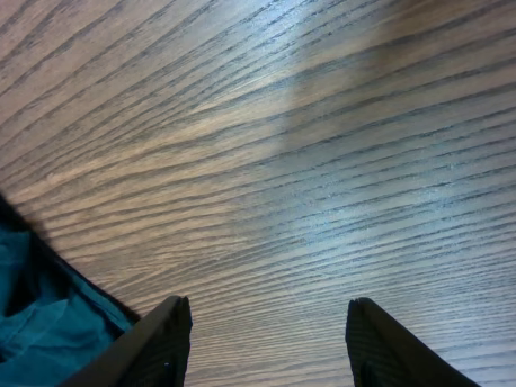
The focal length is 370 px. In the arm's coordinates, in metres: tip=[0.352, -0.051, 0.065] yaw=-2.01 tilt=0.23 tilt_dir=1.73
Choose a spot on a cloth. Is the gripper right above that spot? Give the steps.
Cloth: pixel (14, 321)
Spot straight below the gripper: (300, 176)
Error right in the image ~ -0.190 m
Error up in the image ~ -0.134 m
Image right, in the arm's axes = (cos(yaw), sin(yaw)) = (cos(-2.01), sin(-2.01)) = (-0.425, -0.905)
Image up, in the arm's axes = (-sin(yaw), cos(yaw)) = (0.905, -0.425)
Move = error right * image right + error up * image up = -0.190 * (-0.425, -0.905) + (-0.134) * (0.905, -0.425) = (-0.041, 0.229) m
Goal = tip + move = (0.352, -0.051) + (-0.041, 0.229) = (0.311, 0.178) m
Distance to move = sqrt((-0.041)**2 + 0.229**2) = 0.233 m
Lined up (within 0.02 m)? 0.233 >= 0.02, so no
